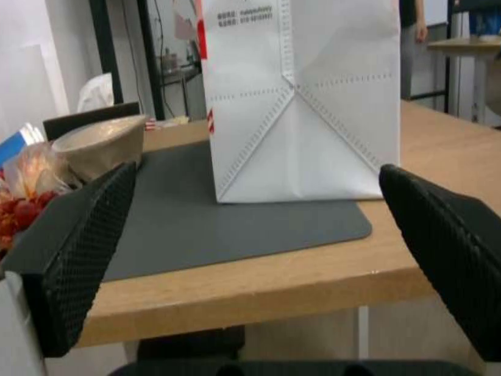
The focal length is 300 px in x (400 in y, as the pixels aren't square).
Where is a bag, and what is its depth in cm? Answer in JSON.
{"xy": [303, 70], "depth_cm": 29.1}
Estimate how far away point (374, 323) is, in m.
1.148
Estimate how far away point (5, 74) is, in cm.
80.9
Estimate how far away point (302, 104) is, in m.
0.297
